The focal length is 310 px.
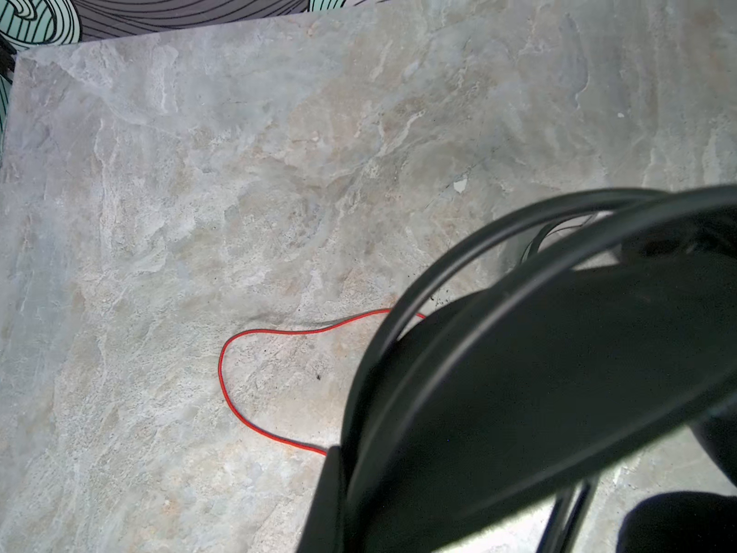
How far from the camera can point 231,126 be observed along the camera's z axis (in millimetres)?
399

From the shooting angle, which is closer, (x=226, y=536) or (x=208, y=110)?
(x=226, y=536)

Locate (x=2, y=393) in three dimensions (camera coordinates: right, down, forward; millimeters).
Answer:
(-372, 111, 287)

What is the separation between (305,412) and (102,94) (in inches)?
18.67

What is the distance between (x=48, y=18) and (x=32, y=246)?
32.3 cm

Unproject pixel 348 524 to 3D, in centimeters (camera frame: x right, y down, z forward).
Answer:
(-0.4, 5.0, 6.6)

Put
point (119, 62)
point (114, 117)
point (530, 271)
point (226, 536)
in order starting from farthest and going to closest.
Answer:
point (119, 62) → point (114, 117) → point (226, 536) → point (530, 271)

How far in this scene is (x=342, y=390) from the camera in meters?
0.312

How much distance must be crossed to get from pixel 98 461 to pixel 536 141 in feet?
1.957

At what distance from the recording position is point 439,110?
1.401 ft

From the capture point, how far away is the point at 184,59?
16.82 inches

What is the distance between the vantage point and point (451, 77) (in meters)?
0.446

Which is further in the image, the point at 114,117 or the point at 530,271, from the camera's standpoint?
the point at 114,117

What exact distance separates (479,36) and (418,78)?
0.120 meters

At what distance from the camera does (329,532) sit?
0.203 ft

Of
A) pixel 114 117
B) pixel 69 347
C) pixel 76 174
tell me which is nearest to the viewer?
pixel 69 347

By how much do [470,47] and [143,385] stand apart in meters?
0.580

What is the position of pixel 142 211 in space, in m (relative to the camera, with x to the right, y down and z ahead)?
(-0.271, -0.072, 0.355)

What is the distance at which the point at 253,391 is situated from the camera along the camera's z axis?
0.306m

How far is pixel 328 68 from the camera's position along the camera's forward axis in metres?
0.437

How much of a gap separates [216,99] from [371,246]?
285 millimetres

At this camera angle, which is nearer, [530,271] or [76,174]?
[530,271]

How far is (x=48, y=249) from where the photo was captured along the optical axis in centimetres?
33.4
